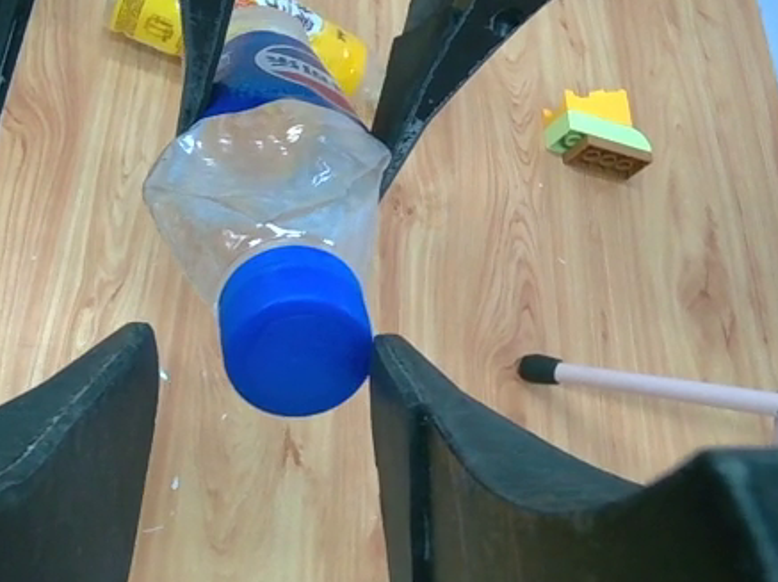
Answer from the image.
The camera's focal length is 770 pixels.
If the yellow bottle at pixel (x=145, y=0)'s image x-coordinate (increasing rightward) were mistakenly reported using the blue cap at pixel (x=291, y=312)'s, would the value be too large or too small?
too large
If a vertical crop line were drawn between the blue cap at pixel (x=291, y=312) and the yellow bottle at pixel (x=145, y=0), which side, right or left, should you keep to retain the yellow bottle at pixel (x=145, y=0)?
left
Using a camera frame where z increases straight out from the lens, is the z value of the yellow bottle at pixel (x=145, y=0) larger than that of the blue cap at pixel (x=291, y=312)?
yes
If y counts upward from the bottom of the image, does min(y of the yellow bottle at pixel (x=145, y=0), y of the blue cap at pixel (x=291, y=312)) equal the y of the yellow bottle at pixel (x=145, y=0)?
no
